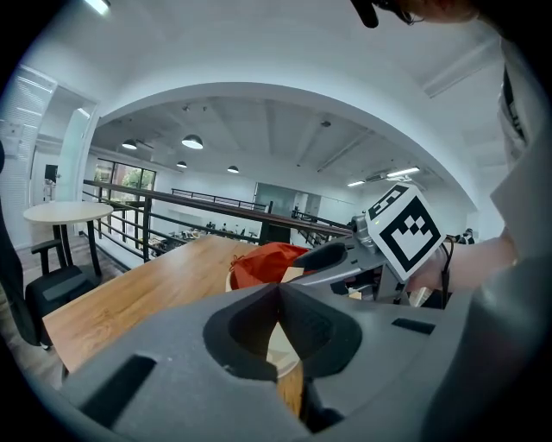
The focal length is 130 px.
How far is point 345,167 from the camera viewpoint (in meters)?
4.952

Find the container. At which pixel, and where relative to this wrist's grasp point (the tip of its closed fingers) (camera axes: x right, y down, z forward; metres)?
(268, 263), offset (-0.018, 0.034, 0.132)

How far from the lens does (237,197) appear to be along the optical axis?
6615mm

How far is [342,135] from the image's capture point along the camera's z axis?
313.7 centimetres

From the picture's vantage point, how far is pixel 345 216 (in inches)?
258.42

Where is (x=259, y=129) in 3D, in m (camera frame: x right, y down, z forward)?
(-0.503, -3.018, 3.866)

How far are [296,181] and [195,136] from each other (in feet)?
16.092

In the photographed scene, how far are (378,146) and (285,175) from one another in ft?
13.754

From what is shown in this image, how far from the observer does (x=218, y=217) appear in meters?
6.936

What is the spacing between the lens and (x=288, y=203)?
6721mm

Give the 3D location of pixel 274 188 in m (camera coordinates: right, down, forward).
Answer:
(0.029, -1.536, 6.561)

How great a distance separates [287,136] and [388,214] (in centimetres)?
488.4

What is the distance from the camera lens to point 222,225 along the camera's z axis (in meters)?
7.107

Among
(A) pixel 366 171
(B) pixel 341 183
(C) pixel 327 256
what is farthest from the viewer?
(B) pixel 341 183

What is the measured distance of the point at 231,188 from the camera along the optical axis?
21.356 ft

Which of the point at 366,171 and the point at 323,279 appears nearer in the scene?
the point at 323,279

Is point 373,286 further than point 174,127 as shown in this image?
No

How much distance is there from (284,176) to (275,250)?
6441 millimetres
